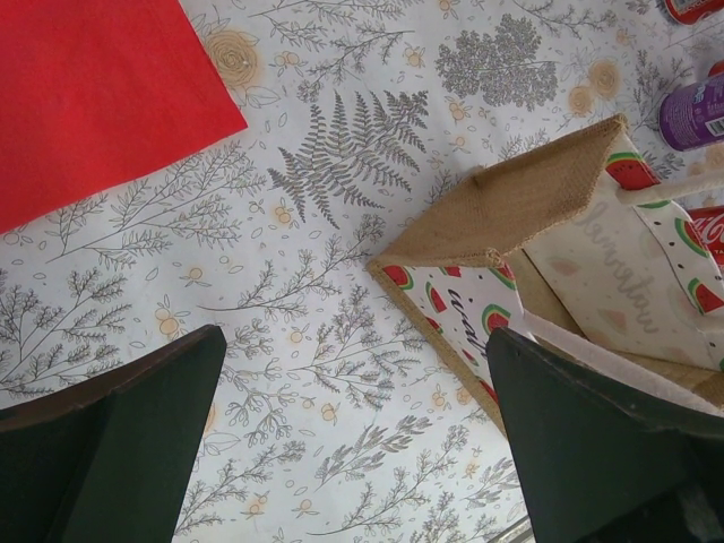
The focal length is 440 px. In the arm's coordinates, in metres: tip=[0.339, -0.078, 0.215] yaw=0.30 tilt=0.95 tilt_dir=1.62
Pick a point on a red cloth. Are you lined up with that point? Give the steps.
Red cloth: pixel (114, 93)
Going straight down, the gripper lands at: (271, 310)
Offset right in the picture ≈ -0.109 m
Offset up in the picture ≈ 0.147 m
Picture right, in the arm's axes = (cos(yaw), sin(yaw)) = (cos(0.30), sin(0.30)) = (0.955, 0.296)
Picture up, in the arm's axes = (-sin(yaw), cos(yaw)) = (-0.296, 0.955)
Move = offset right × picture right + offset up × picture up = -0.109 × (0.955, 0.296) + 0.147 × (-0.296, 0.955) = (-0.148, 0.108) m
Target = tip + move = (0.339, -0.078) + (-0.148, 0.108) = (0.191, 0.030) m
Distance to move = √((-0.148)² + 0.108²) = 0.183 m
Lined up (within 0.02 m)? 0.183 ≥ 0.02, so no
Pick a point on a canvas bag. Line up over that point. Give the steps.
Canvas bag: pixel (464, 270)
Going straight down, the gripper lands at: (271, 310)
Offset right in the picture ≈ 0.090 m
Offset up in the picture ≈ 0.026 m
Picture right, in the arm's axes = (cos(yaw), sin(yaw)) = (cos(0.30), sin(0.30)) = (0.955, 0.296)
Picture up, in the arm's axes = (-sin(yaw), cos(yaw)) = (-0.296, 0.955)
Move = offset right × picture right + offset up × picture up = 0.090 × (0.955, 0.296) + 0.026 × (-0.296, 0.955) = (0.078, 0.051) m
Target = tip + move = (0.339, -0.078) + (0.078, 0.051) = (0.417, -0.027) m
Distance to move = √(0.078² + 0.051²) = 0.093 m
Lined up before moving (within 0.02 m)? 0.093 ≥ 0.02, so no
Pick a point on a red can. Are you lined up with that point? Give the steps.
Red can: pixel (707, 220)
Going straight down, the gripper lands at: (271, 310)
Offset right in the picture ≈ 0.388 m
Offset up in the picture ≈ 0.080 m
Picture right, in the arm's axes = (cos(yaw), sin(yaw)) = (cos(0.30), sin(0.30)) = (0.955, 0.296)
Picture up, in the arm's axes = (-sin(yaw), cos(yaw)) = (-0.296, 0.955)
Move = offset right × picture right + offset up × picture up = 0.388 × (0.955, 0.296) + 0.080 × (-0.296, 0.955) = (0.347, 0.191) m
Target = tip + move = (0.339, -0.078) + (0.347, 0.191) = (0.686, 0.113) m
Distance to move = √(0.347² + 0.191²) = 0.396 m
Lined up (within 0.02 m)? 0.396 ≥ 0.02, so no
